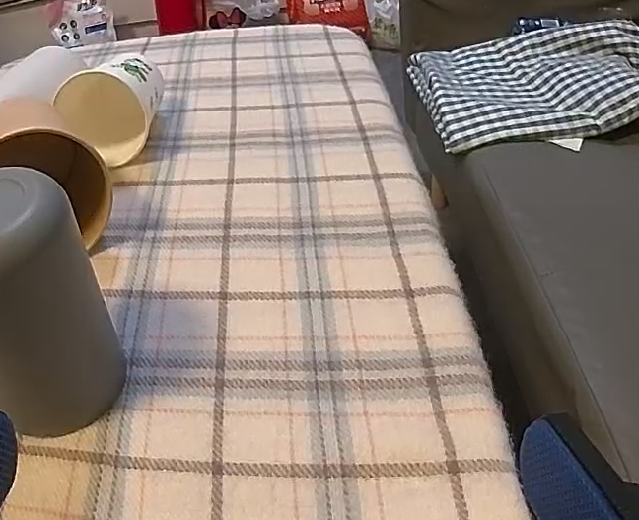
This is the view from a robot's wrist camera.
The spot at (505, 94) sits 35 inches from the camera.
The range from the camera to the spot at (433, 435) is 10 inches.
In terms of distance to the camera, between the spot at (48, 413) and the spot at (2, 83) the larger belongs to the spot at (2, 83).
